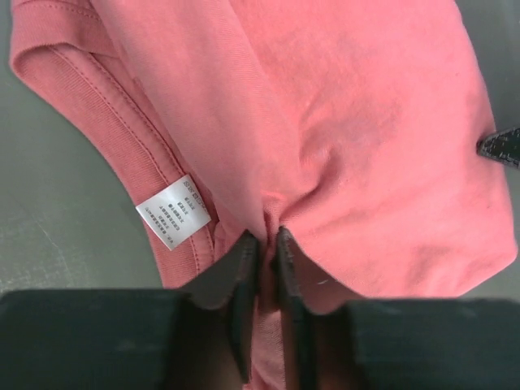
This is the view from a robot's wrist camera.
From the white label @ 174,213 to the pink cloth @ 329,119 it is 0.09 m.
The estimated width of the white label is 0.03 m.
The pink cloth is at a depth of 0.15 m.
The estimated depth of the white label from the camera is 0.16 m.
